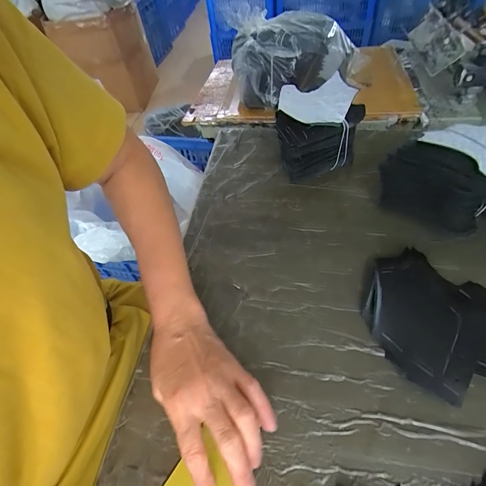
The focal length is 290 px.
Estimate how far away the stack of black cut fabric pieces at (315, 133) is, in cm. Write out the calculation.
Endpoints: (336, 71), (335, 168)
Physical span ≈ 14.8 cm
Span in the image = √((336 - 335)² + (168 - 71)²) = 97 px
Distance from the camera = focal length · physical span / span in the image = 290 · 14.8 / 97 = 44.2 cm
